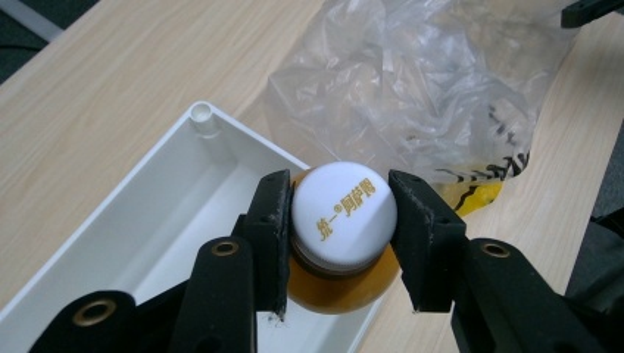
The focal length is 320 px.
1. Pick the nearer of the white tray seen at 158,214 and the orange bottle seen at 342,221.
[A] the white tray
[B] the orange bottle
B
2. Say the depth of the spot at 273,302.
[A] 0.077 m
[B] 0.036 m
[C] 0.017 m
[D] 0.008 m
A
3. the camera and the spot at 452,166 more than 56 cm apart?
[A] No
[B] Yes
A
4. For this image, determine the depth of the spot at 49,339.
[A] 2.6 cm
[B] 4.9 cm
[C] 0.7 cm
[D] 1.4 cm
B
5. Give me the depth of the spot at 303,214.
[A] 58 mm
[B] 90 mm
B
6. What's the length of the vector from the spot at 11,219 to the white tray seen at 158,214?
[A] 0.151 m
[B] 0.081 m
A
